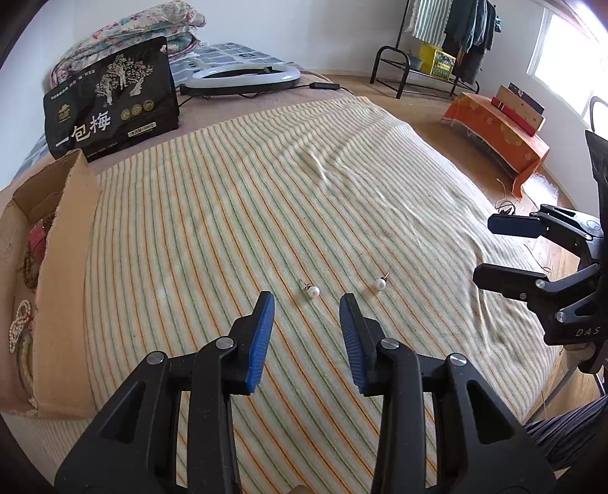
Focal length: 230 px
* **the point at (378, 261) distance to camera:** 18.7 cm
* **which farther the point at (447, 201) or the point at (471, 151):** the point at (471, 151)
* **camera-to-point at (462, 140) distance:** 119.9 cm
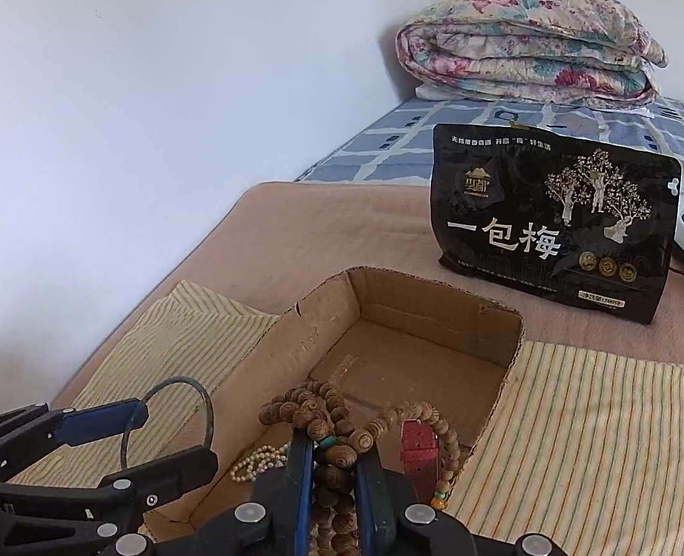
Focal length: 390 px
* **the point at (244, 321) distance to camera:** 41.0 cm
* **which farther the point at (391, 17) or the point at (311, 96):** the point at (391, 17)
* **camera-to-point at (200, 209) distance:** 61.1 cm
